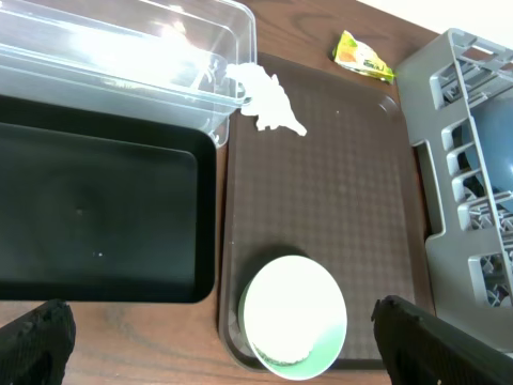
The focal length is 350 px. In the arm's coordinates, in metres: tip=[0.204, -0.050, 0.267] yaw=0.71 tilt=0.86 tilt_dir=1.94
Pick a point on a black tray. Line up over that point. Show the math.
Black tray: pixel (53, 208)
Where the gripper would land: (117, 315)
Offset right in the image ≈ -0.072 m
Offset up in the image ≈ 0.102 m
Image right, in the arm's axes = (cos(yaw), sin(yaw)) = (cos(0.71), sin(0.71)) = (0.758, 0.652)
Image up, in the arm's axes = (-sin(yaw), cos(yaw)) = (-0.652, 0.758)
Move = offset right · image right + offset up · image up = -0.072 · (0.758, 0.652) + 0.102 · (-0.652, 0.758) = (-0.121, 0.030) m
New position = tip + move = (0.204, -0.050) + (-0.121, 0.030) = (0.083, -0.020) m
Length of the move = √((-0.121)² + 0.030²) = 0.125 m
Lined up before moving (within 0.02 m)? 0.125 ≥ 0.02, so no
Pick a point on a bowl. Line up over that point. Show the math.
Bowl: pixel (291, 308)
Where the gripper would land: (117, 315)
Offset right in the image ≈ 0.185 m
Offset up in the image ≈ 0.008 m
Image right, in the arm's axes = (cos(yaw), sin(yaw)) = (cos(0.71), sin(0.71)) = (0.758, 0.652)
Image up, in the arm's axes = (-sin(yaw), cos(yaw)) = (-0.652, 0.758)
Move = offset right · image right + offset up · image up = 0.185 · (0.758, 0.652) + 0.008 · (-0.652, 0.758) = (0.135, 0.127) m
New position = tip + move = (0.204, -0.050) + (0.135, 0.127) = (0.339, 0.077) m
Length of the move = √(0.135² + 0.127²) = 0.185 m
Lined up before moving (within 0.02 m)? 0.185 ≥ 0.02, so no
